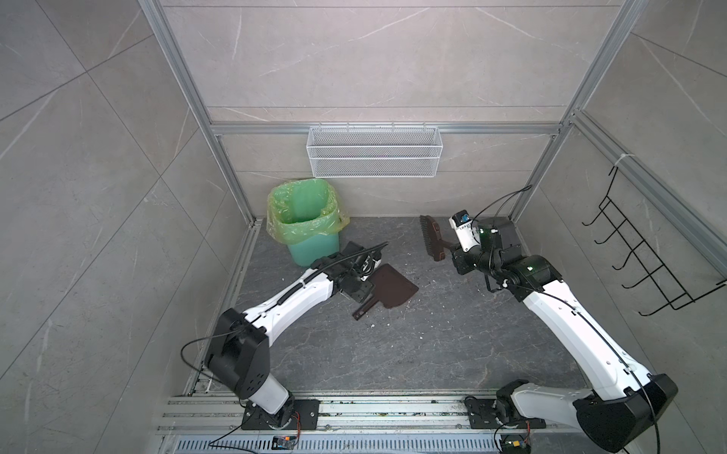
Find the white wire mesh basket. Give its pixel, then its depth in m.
(331, 156), 0.955 m
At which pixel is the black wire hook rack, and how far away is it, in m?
(656, 271), 0.635 m
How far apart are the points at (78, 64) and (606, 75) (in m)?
1.284
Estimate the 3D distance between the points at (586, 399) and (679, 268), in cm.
39.9
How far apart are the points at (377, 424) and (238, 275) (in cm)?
72.0
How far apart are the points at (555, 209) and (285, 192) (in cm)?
98.5
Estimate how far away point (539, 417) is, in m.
0.586
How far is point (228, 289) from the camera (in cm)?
106.5
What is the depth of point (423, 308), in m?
0.956
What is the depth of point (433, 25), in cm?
72.9
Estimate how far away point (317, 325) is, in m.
0.922
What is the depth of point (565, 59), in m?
0.797
